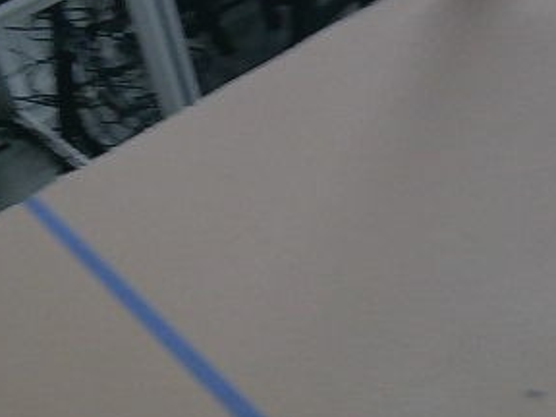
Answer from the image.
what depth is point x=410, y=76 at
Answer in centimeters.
Approximately 60 centimeters
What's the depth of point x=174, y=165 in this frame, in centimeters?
Approximately 59 centimeters
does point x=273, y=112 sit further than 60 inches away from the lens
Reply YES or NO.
NO
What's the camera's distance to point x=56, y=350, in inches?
Approximately 19 inches
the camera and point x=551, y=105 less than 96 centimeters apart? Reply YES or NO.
YES
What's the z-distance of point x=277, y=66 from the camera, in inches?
Approximately 26 inches
